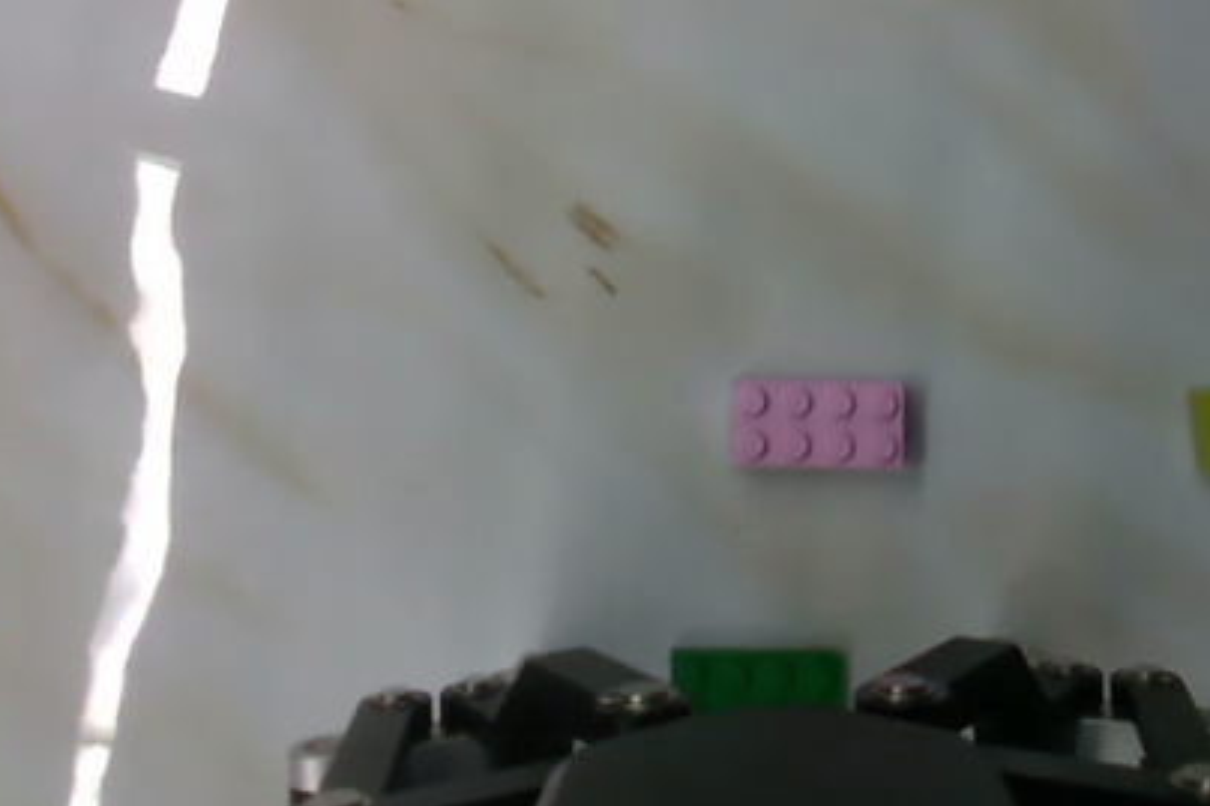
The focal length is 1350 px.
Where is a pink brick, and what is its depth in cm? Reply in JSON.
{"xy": [825, 423], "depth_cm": 24.9}
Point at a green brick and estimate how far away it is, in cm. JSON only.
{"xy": [756, 678], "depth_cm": 25.3}
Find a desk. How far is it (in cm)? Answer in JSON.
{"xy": [429, 208], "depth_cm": 25.8}
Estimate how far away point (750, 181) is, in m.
0.259
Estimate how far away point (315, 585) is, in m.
0.256
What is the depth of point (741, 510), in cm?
25.7
